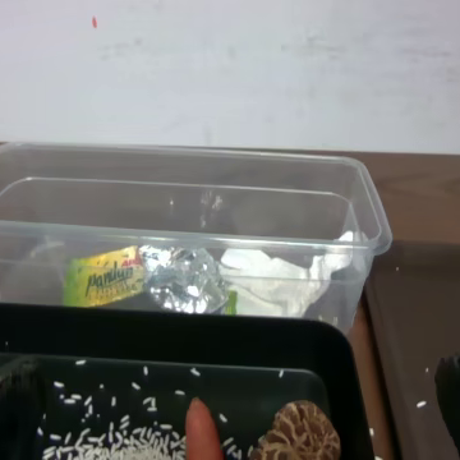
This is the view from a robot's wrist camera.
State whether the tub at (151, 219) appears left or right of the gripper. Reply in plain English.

Left, judging by the image.

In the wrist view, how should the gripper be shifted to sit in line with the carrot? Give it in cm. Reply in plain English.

2.2 cm to the left and 13.1 cm down.

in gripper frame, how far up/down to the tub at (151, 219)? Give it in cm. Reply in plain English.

You'd move 9.3 cm down.

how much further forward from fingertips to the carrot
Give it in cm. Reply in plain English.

8.7 cm.

